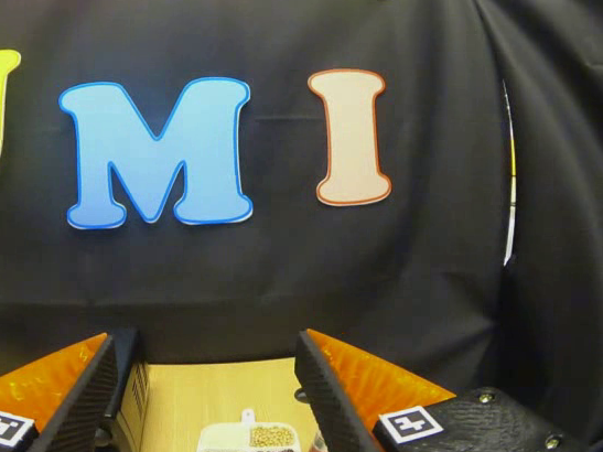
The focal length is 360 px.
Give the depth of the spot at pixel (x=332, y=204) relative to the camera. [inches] 27.5in
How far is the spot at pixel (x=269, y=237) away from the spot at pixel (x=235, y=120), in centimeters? 25.6cm
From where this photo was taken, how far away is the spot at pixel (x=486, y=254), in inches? 30.8in
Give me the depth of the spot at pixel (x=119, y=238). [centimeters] 58.3cm
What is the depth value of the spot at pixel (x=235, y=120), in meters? 0.607m
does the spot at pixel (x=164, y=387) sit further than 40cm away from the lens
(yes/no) Yes
